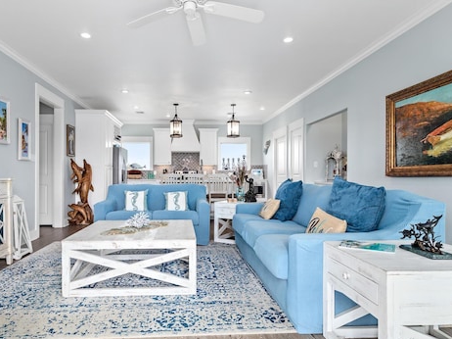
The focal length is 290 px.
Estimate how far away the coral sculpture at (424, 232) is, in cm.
155.2
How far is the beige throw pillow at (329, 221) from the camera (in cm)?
232.1
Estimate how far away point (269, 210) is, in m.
3.676
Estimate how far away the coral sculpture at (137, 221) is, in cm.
308.3
